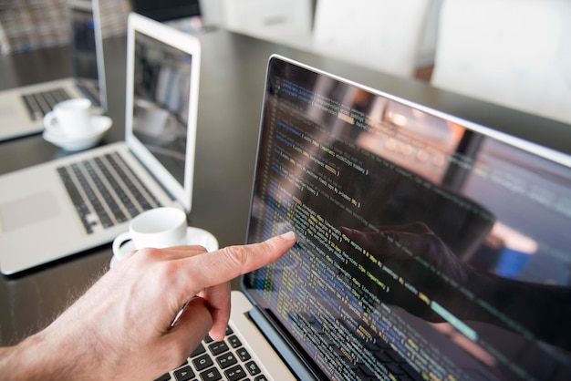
max dimension of the white saucer seen at (191, 241) (cm): 13
object length the white coffee cup seen at (154, 231) (cm): 9
the laptop keyboard seen at (105, 191) ↔ the white coffee cup seen at (154, 231) distance (cm): 21
nearer item, the laptop lid seen at (163, 102) vs the white coffee cup seen at (154, 231): white coffee cup
more distant of the white saucer seen at (191, 241) / the laptop keyboard seen at (105, 191): laptop keyboard
